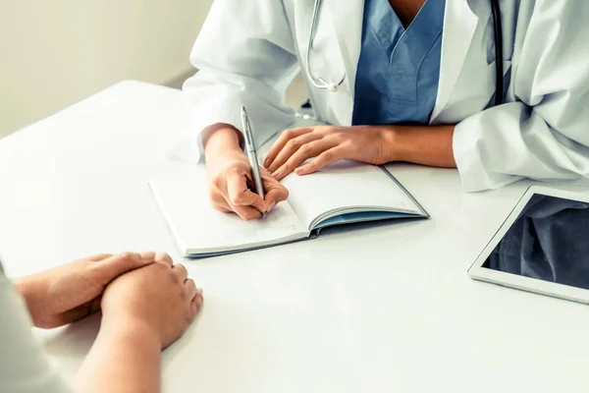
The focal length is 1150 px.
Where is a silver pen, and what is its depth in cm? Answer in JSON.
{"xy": [252, 156], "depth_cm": 129.1}
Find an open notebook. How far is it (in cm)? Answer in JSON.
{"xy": [289, 216], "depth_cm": 125.6}
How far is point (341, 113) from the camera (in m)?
1.475
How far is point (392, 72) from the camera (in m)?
1.390
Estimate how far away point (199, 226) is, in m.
1.244
